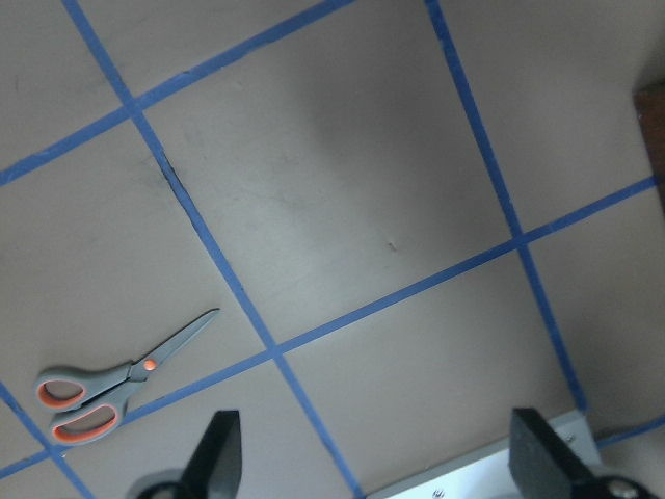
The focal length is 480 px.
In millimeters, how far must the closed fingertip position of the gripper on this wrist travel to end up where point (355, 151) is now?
271

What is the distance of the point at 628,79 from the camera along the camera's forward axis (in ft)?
1.267

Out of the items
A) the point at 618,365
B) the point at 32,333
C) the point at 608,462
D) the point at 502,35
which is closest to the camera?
the point at 502,35

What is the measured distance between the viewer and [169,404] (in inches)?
17.91

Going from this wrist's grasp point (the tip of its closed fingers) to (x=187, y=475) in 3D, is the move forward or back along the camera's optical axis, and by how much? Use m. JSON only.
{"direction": "back", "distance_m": 0.049}

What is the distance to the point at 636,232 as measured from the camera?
0.425 m

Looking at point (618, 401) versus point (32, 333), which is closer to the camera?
point (32, 333)

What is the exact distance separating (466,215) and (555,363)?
0.177 metres

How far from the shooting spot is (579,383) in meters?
0.470

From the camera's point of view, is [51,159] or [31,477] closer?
[51,159]

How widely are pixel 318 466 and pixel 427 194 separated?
292mm

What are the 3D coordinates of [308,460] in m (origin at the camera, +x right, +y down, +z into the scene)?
(-0.029, 0.212, 0.481)

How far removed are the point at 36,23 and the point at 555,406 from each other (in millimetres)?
560

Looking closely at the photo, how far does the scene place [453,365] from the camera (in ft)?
1.499

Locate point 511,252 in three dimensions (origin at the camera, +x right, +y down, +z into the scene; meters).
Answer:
(0.155, 0.003, 0.425)

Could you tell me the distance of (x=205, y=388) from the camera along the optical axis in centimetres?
45.1

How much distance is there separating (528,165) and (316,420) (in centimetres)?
30.5

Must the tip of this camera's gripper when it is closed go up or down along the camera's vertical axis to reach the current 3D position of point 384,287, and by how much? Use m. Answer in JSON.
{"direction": "up", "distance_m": 0.024}

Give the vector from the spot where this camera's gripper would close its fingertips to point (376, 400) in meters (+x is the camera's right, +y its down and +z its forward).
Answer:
(0.026, 0.088, 0.304)

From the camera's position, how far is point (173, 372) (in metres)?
0.445

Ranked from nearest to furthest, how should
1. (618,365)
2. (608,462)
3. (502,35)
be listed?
(502,35) < (618,365) < (608,462)

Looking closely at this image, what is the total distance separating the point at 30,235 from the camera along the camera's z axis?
1.315ft

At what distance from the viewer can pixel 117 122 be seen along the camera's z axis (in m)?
0.378

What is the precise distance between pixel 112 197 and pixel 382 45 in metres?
0.249

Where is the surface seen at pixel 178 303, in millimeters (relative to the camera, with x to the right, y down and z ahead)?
(-140, 48, 425)

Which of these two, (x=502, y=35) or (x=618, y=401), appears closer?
(x=502, y=35)

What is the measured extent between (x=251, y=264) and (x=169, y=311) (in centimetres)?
8.6
